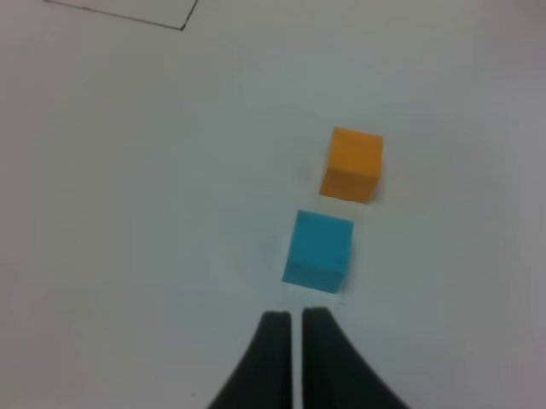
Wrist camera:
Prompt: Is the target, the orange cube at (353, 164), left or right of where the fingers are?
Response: Right.

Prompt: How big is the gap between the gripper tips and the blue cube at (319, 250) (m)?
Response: 0.229 m.

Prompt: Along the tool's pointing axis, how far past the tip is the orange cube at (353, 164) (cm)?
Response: 26.9 cm.

